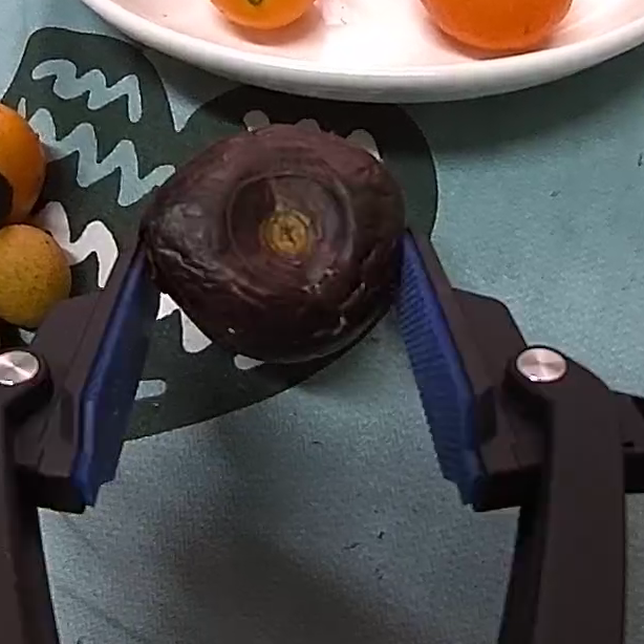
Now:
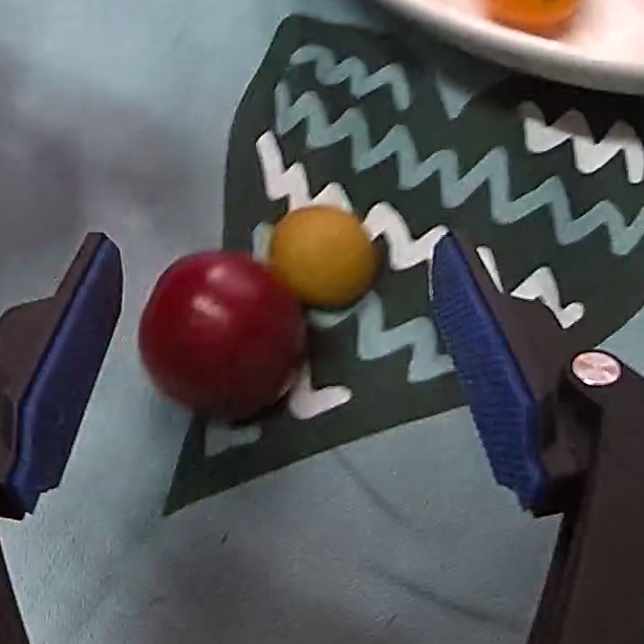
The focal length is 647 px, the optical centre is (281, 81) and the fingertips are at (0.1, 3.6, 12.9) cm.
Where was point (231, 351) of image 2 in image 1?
out of view
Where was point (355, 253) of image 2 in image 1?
[36, 275]
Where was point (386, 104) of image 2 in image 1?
[119, 117]
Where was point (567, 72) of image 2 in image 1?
[291, 81]
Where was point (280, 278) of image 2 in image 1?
out of view
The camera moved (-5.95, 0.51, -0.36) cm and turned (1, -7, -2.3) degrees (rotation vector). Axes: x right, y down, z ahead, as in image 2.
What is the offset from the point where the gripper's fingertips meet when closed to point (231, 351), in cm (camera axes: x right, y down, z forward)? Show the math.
Match in image 1: out of view, so can't triangulate
Estimated depth ~ 12.8 cm
Right of the camera ~ -1.1 cm
Down from the camera ~ 5.7 cm
From the fingertips = (right, down, depth) - fingertips = (-1.1, 5.7, 12.8) - (0.1, 3.6, 12.9) = (-1.2, 2.1, -0.1) cm
Between the fingers? no
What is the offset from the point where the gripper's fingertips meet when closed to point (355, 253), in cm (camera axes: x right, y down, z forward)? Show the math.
Match in image 1: (36, 275)
Lens distortion: too large to triangulate
Estimated depth ~ 15.0 cm
Right of the camera = (x - centre x) * depth / focal length = (355 - 281) * 15.0 / 647 = 1.7 cm
Down from the camera = (y - centre y) * depth / focal length = (253 - 81) * 15.0 / 647 = 4.0 cm
From the fingertips = (right, down, depth) - fingertips = (1.7, 4.0, 15.0) - (0.1, 3.6, 12.9) = (1.6, 0.4, 2.1) cm
Between the fingers? no
